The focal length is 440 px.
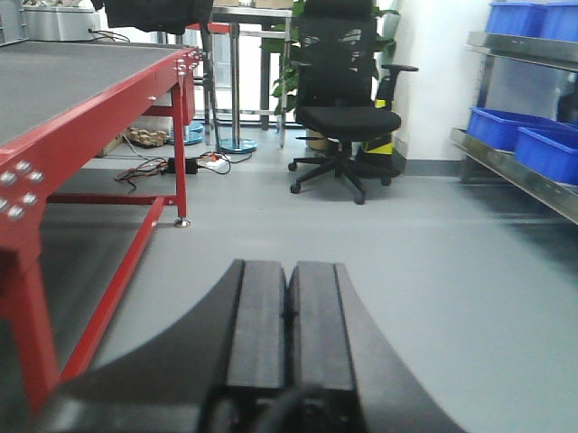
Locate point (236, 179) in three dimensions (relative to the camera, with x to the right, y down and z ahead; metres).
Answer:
(-0.247, -0.103, 2.601)

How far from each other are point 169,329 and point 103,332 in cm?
145.1

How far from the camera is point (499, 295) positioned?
169.8 centimetres

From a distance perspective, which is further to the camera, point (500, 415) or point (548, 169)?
point (548, 169)

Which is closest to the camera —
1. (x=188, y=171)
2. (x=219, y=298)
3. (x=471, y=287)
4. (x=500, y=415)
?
(x=219, y=298)

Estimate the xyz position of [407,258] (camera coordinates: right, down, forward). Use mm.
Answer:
(549, 263, 1897)

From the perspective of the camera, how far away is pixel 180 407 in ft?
0.207

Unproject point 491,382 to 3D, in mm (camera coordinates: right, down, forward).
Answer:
(616, 537, 1299)

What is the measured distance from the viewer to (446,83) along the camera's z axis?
258.2cm

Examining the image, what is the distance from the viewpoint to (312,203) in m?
2.350

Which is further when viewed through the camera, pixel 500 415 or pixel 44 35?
pixel 44 35

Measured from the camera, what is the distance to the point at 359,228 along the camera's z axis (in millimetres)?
2119

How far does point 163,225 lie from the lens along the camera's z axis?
2.035 metres

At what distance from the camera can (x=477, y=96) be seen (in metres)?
2.531

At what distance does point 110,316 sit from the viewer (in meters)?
1.334

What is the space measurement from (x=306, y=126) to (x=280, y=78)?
25.66 inches

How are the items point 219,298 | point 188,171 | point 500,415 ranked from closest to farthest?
point 219,298, point 500,415, point 188,171

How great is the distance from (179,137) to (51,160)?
1.214 m

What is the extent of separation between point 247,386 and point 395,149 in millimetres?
2863

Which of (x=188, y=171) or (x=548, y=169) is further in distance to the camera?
(x=188, y=171)

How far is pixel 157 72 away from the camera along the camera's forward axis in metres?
1.309

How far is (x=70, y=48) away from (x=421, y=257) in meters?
1.638

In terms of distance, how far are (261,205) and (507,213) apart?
4.223 ft
